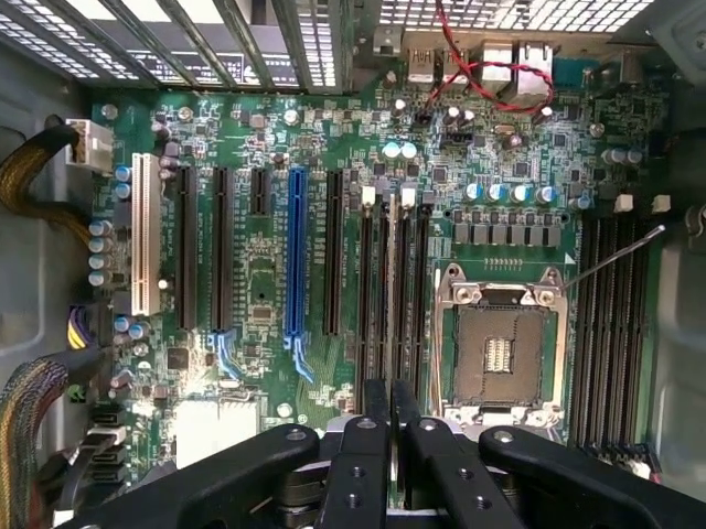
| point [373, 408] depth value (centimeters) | 12.6 |
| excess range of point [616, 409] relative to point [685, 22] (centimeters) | 7.4 |
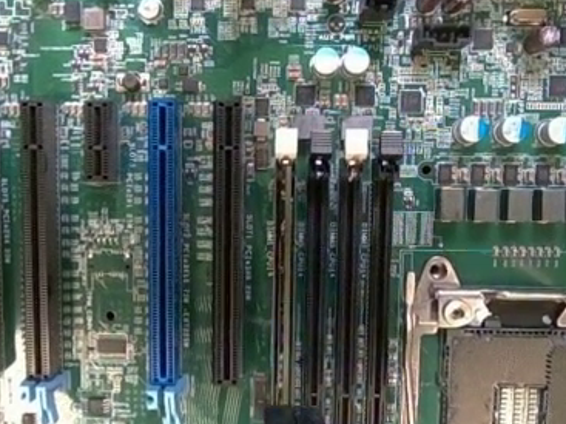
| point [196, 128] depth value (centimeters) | 19.4 |
